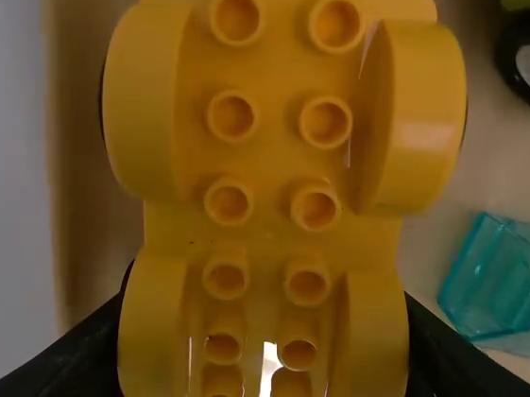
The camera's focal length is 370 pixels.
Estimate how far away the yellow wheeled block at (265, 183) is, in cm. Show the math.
True size ~ 5.5 cm
Edge pixels: (122, 183), (444, 183)
Size in pixels = 444 - 122 = 322 px
Depth = focal length * true size / size in pixels = 370 * 5.5 / 322 = 6.3 cm
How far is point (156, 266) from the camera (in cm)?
7.4
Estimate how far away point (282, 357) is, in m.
0.079
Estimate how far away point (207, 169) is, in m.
0.070
